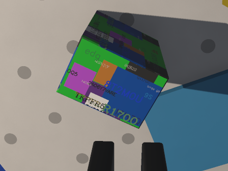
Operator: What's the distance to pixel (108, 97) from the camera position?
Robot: approx. 20.5 centimetres
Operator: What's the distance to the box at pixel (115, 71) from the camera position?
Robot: approx. 19.7 centimetres
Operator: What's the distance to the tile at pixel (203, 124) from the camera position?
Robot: approx. 30.6 centimetres
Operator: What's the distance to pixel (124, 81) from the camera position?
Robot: approx. 20.0 centimetres
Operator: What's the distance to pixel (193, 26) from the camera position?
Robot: approx. 27.7 centimetres
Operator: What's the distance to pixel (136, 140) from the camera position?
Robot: approx. 32.6 centimetres
